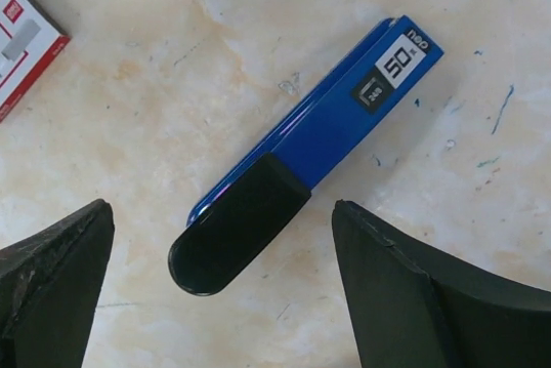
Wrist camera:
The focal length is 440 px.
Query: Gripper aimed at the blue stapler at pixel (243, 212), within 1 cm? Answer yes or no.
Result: no
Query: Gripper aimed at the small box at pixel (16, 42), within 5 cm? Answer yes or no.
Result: no
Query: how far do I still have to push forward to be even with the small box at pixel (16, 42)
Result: about 11.5 cm
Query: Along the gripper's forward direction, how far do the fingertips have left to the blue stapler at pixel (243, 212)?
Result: about 1.2 cm
